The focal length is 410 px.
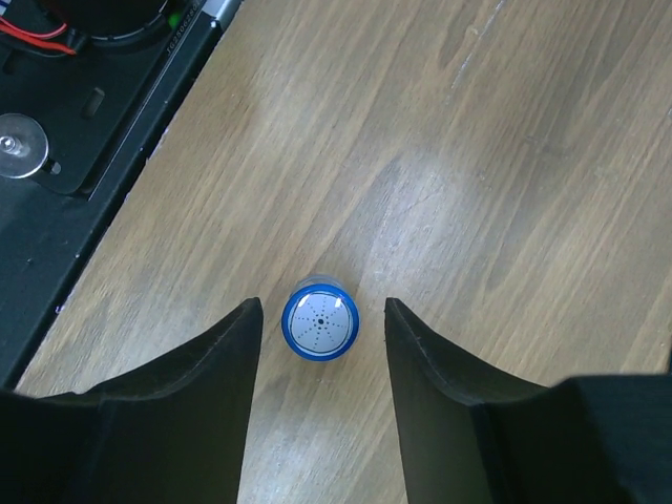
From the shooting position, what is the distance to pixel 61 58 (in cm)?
19.2

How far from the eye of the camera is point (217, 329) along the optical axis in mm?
113

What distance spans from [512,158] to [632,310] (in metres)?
0.101

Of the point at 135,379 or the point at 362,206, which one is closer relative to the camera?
the point at 135,379

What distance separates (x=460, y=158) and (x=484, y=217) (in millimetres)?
32

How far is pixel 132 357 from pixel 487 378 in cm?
18.0

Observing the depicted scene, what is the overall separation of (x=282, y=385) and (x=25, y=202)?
0.502 ft

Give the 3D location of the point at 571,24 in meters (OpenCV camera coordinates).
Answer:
(0.120, -0.118, 0.209)

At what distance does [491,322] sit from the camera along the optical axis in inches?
8.17

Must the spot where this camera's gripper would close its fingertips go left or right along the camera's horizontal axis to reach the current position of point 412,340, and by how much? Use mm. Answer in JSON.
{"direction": "right", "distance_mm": 24}

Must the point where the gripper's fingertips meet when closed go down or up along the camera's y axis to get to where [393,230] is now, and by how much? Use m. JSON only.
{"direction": "up", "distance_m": 0.031}

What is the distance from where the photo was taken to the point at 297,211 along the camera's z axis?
0.203 metres

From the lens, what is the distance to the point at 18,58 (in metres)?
0.191

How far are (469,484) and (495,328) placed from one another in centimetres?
15.9

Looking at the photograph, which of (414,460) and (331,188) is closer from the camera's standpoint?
(414,460)

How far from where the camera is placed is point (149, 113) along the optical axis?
0.653 feet

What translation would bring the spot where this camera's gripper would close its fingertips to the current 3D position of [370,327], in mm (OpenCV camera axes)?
(22, 16, 56)

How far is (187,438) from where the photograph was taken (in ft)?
0.251

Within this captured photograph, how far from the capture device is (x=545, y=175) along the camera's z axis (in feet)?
0.685

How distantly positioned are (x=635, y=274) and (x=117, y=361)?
265 millimetres

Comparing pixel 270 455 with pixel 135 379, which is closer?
pixel 135 379

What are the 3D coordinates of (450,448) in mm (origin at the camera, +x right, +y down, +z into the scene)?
(17, 29, 61)

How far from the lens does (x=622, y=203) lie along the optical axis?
21.1 centimetres

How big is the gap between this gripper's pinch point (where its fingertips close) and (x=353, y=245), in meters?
0.062

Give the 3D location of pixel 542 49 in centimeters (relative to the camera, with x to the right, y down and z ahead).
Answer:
(10.4, -10.5, 20.8)
